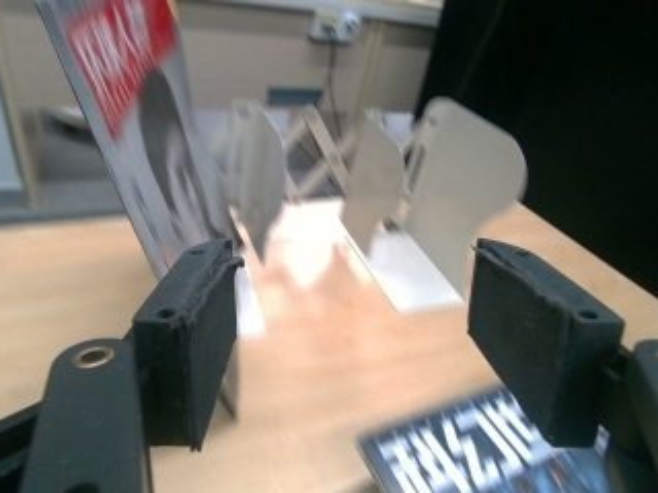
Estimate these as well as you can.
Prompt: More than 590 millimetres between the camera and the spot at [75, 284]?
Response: Nope.

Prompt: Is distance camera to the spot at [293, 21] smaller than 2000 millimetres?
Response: Yep.

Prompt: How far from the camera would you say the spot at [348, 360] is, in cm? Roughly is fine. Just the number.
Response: 38

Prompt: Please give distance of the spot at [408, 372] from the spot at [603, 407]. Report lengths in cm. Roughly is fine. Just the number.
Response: 33

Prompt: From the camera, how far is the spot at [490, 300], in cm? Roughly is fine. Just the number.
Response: 9

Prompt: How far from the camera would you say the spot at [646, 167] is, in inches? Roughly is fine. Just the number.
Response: 48

